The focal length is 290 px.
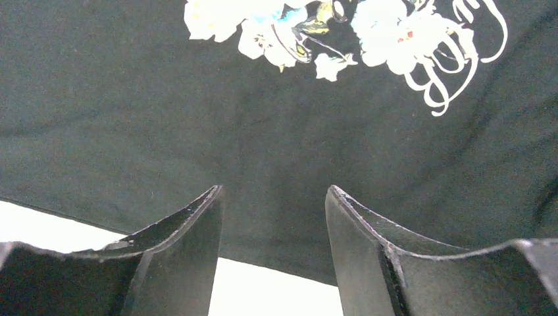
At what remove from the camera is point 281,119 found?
0.20 m

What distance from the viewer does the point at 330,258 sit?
0.658 feet

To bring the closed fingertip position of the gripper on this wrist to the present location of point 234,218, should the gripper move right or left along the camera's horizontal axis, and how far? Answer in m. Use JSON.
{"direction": "left", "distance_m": 0.029}

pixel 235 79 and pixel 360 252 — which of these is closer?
pixel 360 252

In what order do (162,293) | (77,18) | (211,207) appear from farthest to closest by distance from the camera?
(77,18) → (211,207) → (162,293)

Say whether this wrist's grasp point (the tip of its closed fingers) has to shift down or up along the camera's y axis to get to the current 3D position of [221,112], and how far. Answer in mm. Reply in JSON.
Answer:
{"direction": "up", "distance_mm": 50}

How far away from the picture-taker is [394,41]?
0.654 ft

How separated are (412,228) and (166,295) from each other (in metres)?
0.17

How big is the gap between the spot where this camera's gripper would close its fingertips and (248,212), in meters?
0.06

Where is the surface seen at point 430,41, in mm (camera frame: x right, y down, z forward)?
(106, -82, 197)

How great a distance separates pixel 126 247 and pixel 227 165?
13.7cm

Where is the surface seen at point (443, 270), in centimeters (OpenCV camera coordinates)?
(2.7, 1.8, 4.6)

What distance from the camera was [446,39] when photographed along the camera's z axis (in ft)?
0.64

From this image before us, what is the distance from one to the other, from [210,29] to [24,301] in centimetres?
20.7

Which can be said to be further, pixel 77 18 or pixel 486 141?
pixel 77 18

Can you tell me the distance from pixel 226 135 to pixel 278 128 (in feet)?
0.12

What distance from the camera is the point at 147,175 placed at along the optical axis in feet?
0.69

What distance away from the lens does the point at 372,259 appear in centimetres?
7.7

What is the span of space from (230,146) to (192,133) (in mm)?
30

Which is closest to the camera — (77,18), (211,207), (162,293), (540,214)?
(162,293)

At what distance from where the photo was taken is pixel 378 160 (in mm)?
199

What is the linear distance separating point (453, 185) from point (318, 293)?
0.12 meters

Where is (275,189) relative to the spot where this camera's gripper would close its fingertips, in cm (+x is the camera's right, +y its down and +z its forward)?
(0.0, 0.5, 5.5)

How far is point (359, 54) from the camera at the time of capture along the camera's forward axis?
20.1 cm

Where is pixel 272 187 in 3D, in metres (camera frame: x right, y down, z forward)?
(-0.004, 0.020, 0.204)

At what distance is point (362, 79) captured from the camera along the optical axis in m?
0.20

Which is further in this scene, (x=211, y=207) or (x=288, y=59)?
(x=288, y=59)
